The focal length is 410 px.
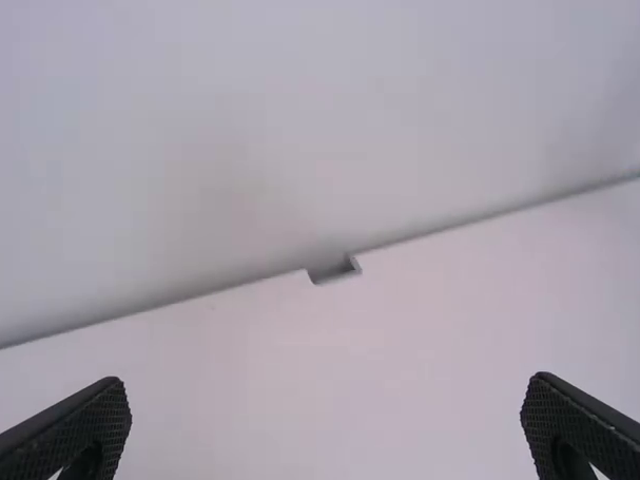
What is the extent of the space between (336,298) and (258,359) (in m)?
0.118

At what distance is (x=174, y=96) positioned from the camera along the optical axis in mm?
349

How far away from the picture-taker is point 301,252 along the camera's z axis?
0.537 m

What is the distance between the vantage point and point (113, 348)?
0.448m

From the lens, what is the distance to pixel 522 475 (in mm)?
362

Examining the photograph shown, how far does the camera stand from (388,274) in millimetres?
521

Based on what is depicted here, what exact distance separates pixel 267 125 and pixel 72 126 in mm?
163

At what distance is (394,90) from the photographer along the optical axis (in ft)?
1.351

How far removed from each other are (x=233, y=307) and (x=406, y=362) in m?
0.207

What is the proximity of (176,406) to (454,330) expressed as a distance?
0.309 m

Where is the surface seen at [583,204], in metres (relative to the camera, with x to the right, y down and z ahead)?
(0.400, -0.054, 0.616)

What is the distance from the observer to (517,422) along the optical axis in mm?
394

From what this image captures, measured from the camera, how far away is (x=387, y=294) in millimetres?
500

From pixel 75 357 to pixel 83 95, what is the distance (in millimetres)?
277

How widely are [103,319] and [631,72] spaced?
71.4cm

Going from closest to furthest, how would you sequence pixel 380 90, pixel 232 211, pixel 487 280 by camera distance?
pixel 380 90
pixel 232 211
pixel 487 280

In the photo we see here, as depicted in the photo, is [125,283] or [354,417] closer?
[354,417]

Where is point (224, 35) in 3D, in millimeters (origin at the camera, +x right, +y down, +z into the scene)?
(-76, -162, 328)

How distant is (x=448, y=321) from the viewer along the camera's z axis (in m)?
0.473

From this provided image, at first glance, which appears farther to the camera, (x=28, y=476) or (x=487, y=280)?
(x=487, y=280)

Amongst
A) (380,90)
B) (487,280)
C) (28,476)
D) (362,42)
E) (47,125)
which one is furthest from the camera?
(487,280)

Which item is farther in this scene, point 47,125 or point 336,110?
point 336,110

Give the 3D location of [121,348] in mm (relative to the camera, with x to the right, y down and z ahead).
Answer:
(-217, 119, 448)
